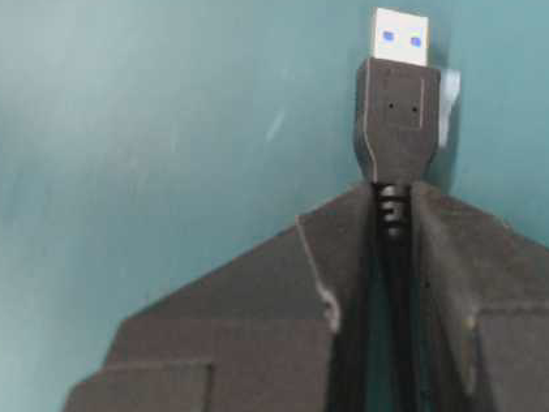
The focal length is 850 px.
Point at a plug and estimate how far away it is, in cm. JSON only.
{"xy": [397, 108], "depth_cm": 16.6}
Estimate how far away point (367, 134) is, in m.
0.163
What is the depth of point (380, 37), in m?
0.171
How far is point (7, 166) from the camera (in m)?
0.153
